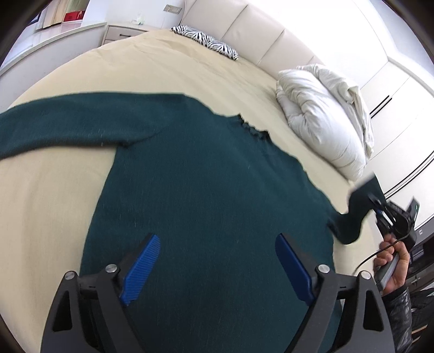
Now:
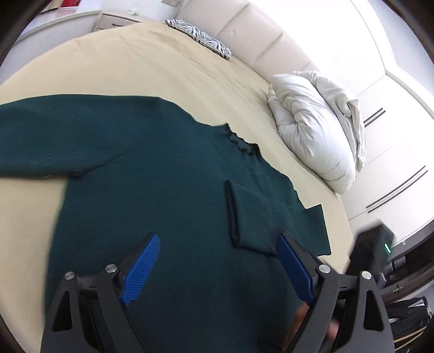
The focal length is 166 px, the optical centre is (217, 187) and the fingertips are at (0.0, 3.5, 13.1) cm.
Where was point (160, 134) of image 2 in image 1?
[187, 119]
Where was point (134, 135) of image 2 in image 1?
[167, 120]
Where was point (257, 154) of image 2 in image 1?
[267, 139]
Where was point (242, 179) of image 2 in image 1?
[255, 157]
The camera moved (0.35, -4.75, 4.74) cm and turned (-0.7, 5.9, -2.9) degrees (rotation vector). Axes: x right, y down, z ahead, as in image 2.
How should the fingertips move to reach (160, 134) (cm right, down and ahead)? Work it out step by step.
Same point in image 1: (187, 119)
Lens distortion: too large to triangulate
Estimated depth ≈ 20.0 cm
Right of the camera ≈ -7.5 cm
Down from the camera ≈ -6.9 cm
Offset = (right, down, depth) − fingertips = (-7.5, -6.9, 20.0) − (0.0, 3.5, 13.1) = (-7.5, -10.4, 6.9) cm
Would the fingertips close on that exact spot? no
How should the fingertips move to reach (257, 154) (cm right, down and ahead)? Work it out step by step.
Same point in image 1: (267, 139)
Lens distortion: too large to triangulate
Estimated depth ≈ 35.4 cm
Right of the camera ≈ 8.7 cm
Down from the camera ≈ -7.3 cm
Offset = (right, down, depth) − fingertips = (8.7, -7.3, 35.4) − (0.0, 3.5, 13.1) = (8.7, -10.8, 22.3) cm
Would the fingertips close on that exact spot? no
